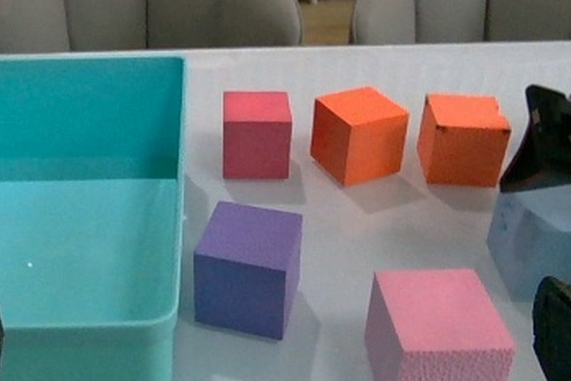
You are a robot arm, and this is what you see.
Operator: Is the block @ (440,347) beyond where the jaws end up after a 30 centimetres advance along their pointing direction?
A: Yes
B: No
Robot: B
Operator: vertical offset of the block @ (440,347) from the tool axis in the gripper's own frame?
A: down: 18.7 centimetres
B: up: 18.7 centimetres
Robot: A
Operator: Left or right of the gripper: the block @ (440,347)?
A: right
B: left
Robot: A
